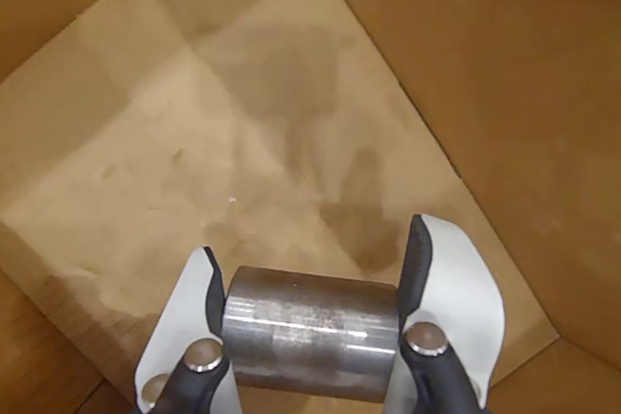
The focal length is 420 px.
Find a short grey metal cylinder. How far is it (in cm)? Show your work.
Location: (295, 333)
Opposite edges: (302, 392), (317, 276)
Size in the image = sqrt((317 - 302)^2 + (392 - 276)^2) = 117 px
True size: about 3.1 cm
Depth = focal length * true size / size in the image = 420 * 3.1 / 117 = 11.1 cm
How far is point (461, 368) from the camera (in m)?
0.081
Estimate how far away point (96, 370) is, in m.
0.220
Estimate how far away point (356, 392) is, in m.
0.111
